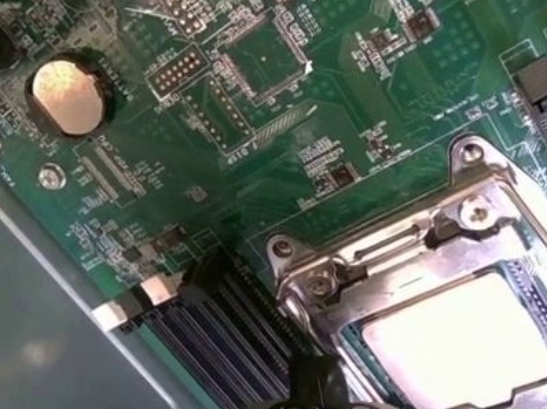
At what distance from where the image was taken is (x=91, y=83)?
138 mm

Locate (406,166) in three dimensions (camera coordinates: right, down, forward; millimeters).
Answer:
(34, -10, 137)

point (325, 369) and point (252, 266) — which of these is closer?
point (325, 369)

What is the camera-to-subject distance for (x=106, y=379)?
0.549 ft

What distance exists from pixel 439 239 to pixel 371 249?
1.7cm

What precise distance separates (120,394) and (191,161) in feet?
0.258

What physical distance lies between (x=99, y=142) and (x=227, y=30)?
0.163 ft

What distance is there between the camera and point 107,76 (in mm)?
141

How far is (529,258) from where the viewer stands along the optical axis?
13.7cm

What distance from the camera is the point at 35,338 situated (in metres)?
0.153

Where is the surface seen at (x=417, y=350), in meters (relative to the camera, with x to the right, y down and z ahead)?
(0.040, 0.041, 0.152)

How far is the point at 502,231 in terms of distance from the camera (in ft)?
0.431

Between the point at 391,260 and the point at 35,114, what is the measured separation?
10.3 cm

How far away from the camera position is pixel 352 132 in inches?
5.34

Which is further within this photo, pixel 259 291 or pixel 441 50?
pixel 259 291

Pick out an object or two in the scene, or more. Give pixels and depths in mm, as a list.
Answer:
- cpu (467, 343): 147 mm
- socket (377, 268): 145 mm
- motherboard (287, 48): 129 mm

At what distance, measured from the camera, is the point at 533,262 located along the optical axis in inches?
5.42

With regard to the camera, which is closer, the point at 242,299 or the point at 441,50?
the point at 441,50
